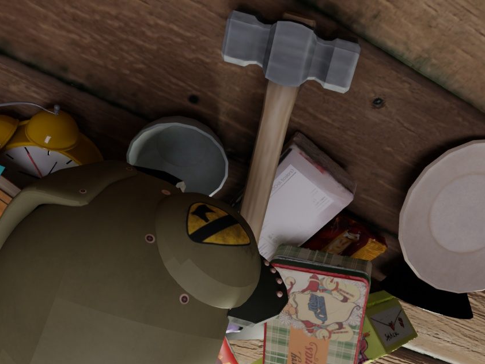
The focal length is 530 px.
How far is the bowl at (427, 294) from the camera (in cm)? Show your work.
Opposite edges: (388, 273), (472, 317)
Physical size ≈ 12.3 cm
Size in pixels = √((472 - 388)² + (317 - 273)²) = 95 px
Distance = focal length × physical size / size in pixels = 530 × 12.3 / 95 = 68.6 cm
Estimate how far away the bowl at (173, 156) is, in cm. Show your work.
Opposite edges: (135, 135), (226, 180)
Physical size ≈ 10.9 cm
Size in pixels = √((226 - 135)² + (180 - 135)²) = 102 px
Distance = focal length × physical size / size in pixels = 530 × 10.9 / 102 = 56.6 cm
